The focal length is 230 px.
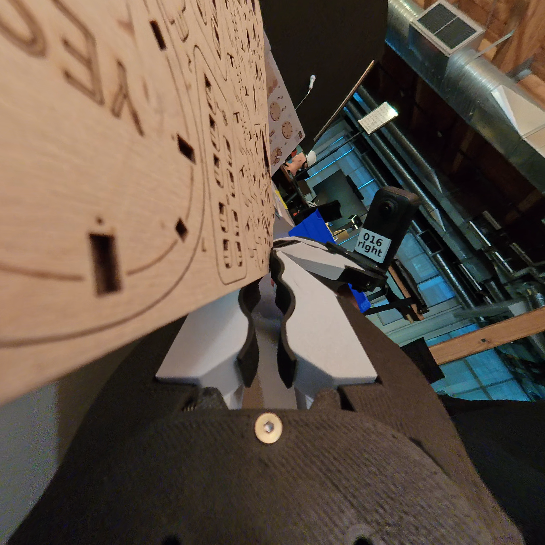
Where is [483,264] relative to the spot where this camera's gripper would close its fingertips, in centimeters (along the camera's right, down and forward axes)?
(398.2, -12.7, 415.6)

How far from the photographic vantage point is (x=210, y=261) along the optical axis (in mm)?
59

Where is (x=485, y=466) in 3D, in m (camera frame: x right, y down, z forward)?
(0.187, 0.171, 0.201)

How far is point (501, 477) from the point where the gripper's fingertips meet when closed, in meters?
0.265

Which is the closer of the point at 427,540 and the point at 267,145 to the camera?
the point at 427,540

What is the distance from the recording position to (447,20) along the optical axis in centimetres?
234.9

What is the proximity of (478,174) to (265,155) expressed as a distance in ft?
16.134

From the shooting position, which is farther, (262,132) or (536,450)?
(536,450)

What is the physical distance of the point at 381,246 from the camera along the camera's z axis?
0.259 meters

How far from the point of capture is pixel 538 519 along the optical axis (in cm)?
15.8

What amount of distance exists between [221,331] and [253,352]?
1.4 cm

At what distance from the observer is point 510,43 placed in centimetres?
222.3

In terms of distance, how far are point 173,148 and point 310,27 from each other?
0.517 meters

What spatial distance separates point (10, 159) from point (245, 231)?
0.066 metres

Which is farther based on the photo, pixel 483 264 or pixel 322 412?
pixel 483 264

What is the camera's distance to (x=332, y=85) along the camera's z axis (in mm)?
491

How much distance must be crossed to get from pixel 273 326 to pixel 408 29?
12.969ft

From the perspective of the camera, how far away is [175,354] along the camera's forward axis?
0.070m

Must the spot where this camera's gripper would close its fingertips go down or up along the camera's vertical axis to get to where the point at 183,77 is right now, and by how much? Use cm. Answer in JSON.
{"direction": "up", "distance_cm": 2.7}

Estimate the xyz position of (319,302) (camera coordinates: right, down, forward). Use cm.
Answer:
(1.9, 1.2, 9.1)

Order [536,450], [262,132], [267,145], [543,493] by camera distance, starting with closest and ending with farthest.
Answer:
[262,132] → [267,145] → [543,493] → [536,450]

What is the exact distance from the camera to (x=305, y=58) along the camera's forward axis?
40.9cm

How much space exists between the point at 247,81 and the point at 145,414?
0.411 feet

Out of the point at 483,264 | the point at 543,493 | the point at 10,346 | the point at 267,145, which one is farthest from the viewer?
the point at 483,264

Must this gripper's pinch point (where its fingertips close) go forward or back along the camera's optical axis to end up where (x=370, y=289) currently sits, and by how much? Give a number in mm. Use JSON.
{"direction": "forward", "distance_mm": 60}

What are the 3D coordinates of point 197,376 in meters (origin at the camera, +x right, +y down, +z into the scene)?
(-0.021, 0.029, 0.064)

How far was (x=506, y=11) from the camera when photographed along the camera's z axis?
2.424 m
